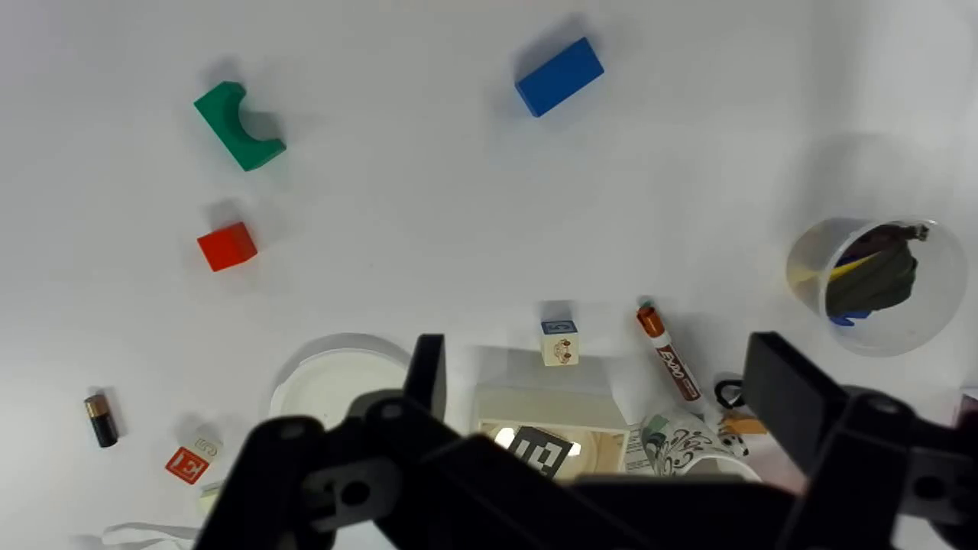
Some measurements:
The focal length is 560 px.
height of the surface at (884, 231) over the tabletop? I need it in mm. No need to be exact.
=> 63
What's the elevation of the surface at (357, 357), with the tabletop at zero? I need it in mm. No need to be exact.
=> 16
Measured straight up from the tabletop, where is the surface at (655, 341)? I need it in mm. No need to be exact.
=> 16
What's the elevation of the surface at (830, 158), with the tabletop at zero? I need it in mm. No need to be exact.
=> 0
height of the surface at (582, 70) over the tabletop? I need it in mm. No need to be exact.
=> 24
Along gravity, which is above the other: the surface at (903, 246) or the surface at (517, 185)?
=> surface at (903, 246)
